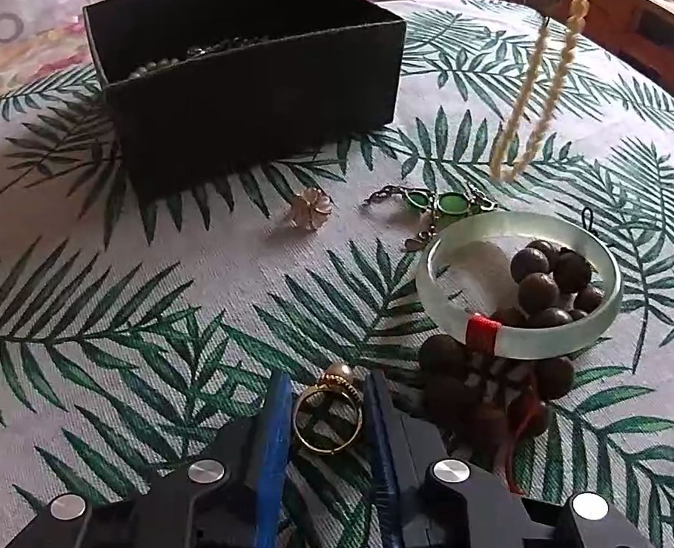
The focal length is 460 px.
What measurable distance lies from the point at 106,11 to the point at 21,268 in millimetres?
150

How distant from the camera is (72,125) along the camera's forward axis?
211 mm

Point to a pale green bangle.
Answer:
(519,286)

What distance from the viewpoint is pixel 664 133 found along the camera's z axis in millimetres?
252

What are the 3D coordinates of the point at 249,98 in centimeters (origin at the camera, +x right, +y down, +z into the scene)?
(-3.3, -6.6, 16.2)

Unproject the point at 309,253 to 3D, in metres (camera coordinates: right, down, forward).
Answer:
(-0.010, -0.007, 0.163)

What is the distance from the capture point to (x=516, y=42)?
312 millimetres

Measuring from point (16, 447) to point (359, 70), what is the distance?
7.48 inches

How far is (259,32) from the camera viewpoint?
0.253m

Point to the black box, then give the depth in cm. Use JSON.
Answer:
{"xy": [248, 71], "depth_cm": 15.3}

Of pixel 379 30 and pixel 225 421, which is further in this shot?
pixel 379 30

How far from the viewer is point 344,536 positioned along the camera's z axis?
10.4 cm

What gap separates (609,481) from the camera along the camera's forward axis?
0.113 metres

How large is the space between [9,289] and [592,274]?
0.217m

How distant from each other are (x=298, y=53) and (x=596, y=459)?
17.5 cm

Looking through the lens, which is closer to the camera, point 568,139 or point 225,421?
point 225,421

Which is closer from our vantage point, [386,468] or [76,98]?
[386,468]

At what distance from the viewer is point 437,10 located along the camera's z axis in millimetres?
342

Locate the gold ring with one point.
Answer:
(328, 420)

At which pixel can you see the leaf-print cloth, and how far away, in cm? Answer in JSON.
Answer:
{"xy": [33, 301], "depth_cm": 14.1}

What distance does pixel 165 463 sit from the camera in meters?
0.113
